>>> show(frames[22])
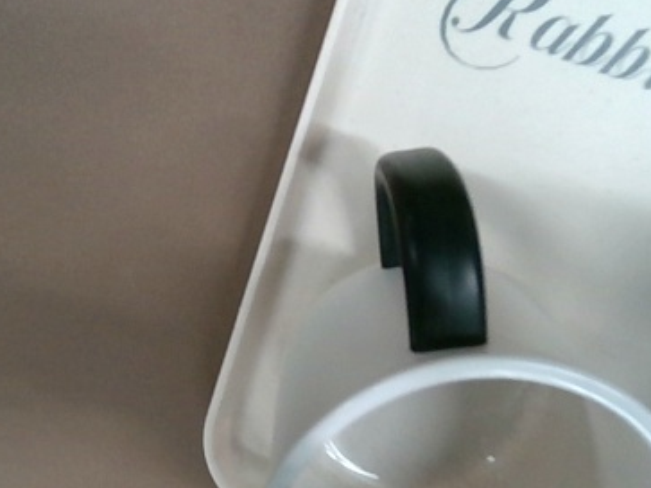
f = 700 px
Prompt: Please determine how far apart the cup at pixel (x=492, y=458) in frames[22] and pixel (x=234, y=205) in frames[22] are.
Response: The distance is about 4.7 inches.

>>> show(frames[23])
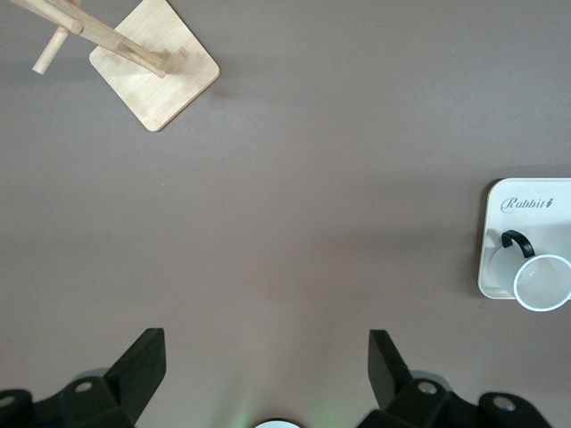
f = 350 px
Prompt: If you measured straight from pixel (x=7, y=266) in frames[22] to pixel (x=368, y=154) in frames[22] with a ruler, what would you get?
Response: That's roughly 4.5 inches.

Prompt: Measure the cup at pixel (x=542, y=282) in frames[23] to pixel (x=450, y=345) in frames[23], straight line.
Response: That's roughly 7.8 inches.

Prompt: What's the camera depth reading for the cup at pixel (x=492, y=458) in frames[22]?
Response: 9.0 inches, roughly.

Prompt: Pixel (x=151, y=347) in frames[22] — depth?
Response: It's 8.7 inches away.

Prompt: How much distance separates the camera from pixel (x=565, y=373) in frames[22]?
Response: Around 5.2 inches.

